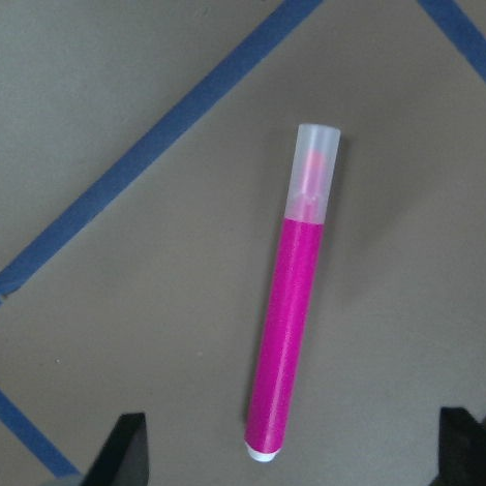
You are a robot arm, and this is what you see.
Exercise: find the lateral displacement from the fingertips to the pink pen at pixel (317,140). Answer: Right: 0.4 inches.
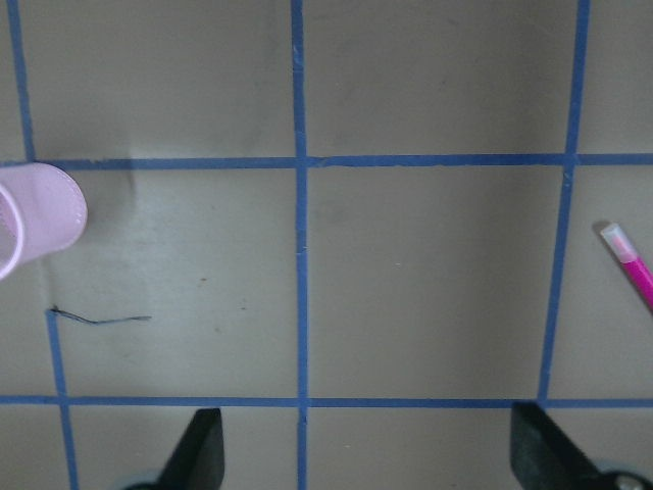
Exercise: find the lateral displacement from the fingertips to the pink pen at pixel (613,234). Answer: Right: 9.7 inches.
